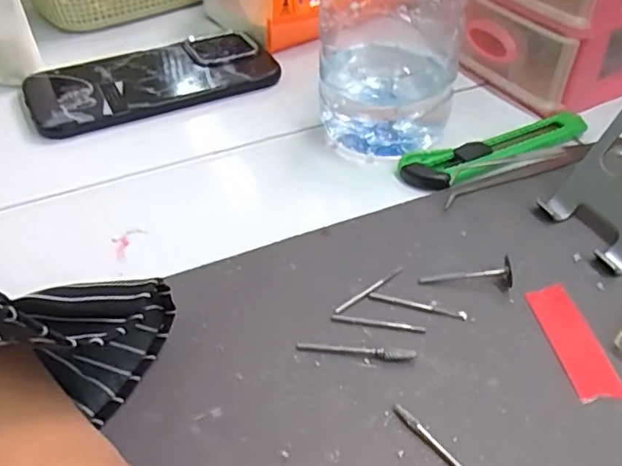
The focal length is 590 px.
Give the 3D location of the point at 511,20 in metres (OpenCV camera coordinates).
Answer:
(0.137, -0.145, 0.395)

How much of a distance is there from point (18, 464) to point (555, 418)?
0.190 metres

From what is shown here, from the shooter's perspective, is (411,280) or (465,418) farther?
(411,280)

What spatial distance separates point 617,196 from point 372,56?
169mm

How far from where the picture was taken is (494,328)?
26.3 centimetres

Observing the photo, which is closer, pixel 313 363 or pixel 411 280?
pixel 313 363

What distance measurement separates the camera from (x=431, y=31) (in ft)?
1.029

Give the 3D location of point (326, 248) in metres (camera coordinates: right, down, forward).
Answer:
(0.008, 0.008, 0.303)

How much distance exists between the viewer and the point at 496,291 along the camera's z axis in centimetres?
27.9

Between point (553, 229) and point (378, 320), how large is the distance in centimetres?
11.7

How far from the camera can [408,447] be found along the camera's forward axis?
0.223 meters

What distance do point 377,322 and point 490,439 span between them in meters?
0.070

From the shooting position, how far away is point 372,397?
0.786ft

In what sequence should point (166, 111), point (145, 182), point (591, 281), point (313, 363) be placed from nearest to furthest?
point (313, 363), point (591, 281), point (145, 182), point (166, 111)

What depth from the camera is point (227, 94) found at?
0.422 m

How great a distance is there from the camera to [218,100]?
1.382 ft

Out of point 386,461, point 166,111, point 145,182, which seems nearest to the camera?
point 386,461

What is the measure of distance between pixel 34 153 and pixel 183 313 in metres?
0.181

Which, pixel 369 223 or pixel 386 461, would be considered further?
pixel 369 223

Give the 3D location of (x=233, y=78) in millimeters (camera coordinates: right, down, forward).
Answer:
(-55, -111, 426)

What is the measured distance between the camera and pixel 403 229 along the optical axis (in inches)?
12.21

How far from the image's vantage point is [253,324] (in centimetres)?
27.0

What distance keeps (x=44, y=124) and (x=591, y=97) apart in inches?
14.51
